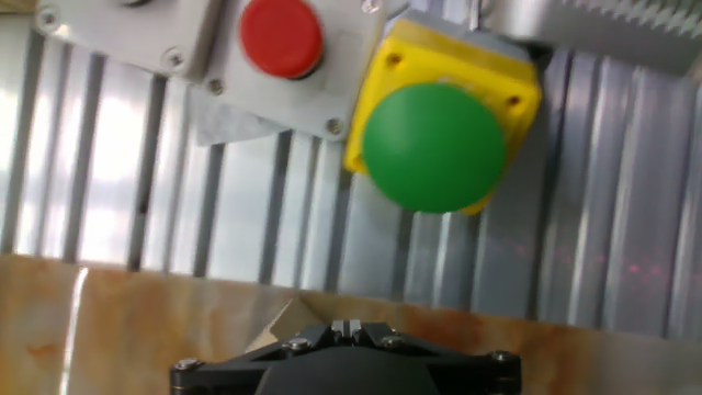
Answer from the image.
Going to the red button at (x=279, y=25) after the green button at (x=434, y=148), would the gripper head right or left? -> left
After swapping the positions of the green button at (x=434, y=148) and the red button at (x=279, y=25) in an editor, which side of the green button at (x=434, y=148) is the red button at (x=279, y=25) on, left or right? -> right
